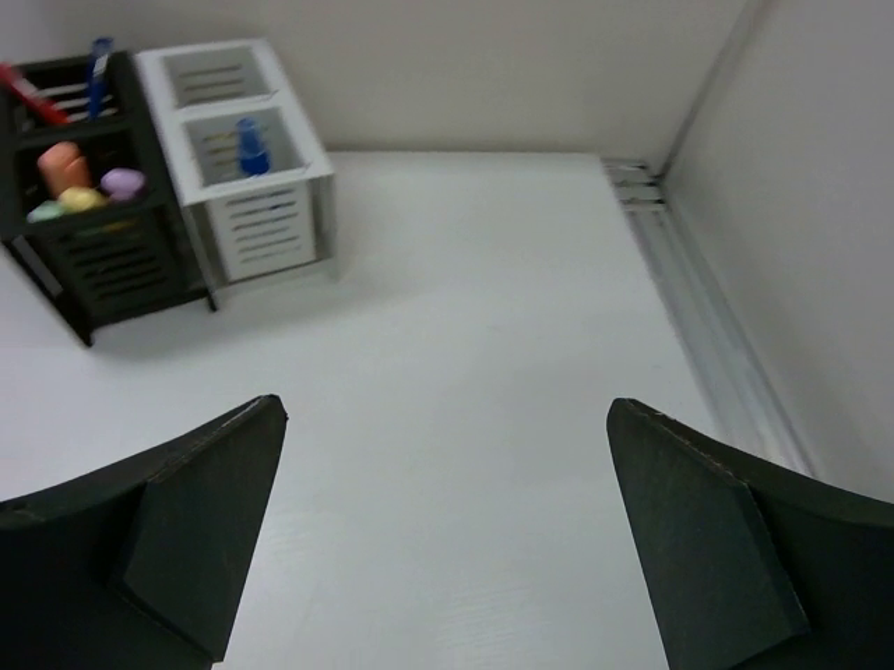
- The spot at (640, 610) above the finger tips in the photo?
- no
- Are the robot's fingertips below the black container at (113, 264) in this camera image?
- yes
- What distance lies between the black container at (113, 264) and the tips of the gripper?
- 13.9 inches
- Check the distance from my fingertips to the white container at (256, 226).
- 12.8 inches
